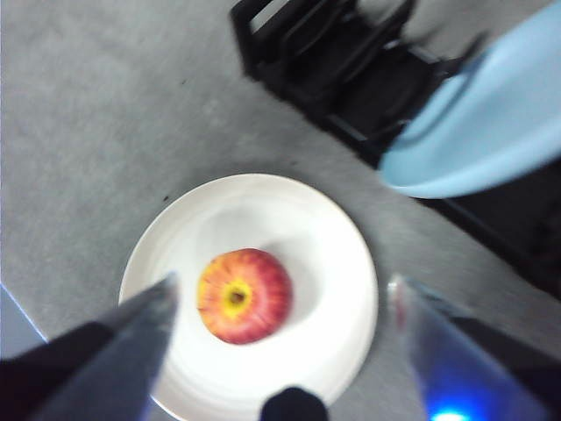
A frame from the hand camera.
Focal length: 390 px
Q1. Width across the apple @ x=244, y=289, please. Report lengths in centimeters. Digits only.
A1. 6.6

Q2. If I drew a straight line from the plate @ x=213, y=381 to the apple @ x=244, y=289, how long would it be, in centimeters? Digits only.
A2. 9.2

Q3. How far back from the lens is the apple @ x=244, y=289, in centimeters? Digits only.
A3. 26.6

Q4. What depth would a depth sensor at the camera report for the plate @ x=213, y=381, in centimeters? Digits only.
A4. 30.6

